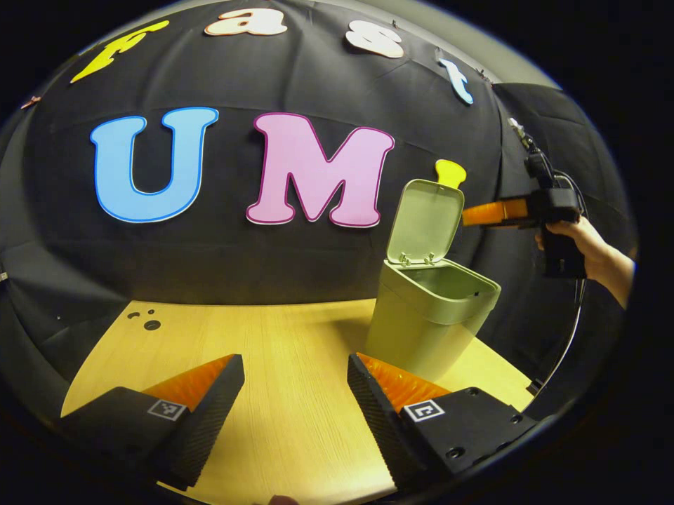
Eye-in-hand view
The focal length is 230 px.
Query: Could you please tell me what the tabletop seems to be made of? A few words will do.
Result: Light-coloured wood or wood laminate
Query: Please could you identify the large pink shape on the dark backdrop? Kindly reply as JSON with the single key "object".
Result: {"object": "a cut-out letter M"}
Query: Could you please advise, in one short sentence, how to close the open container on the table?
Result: Gently push the raised lid forward and down on its hinge until it rests on the rim.
Query: How far is the surface at (161, 105) away from the surface at (402, 241)?
Result: 0.619 m
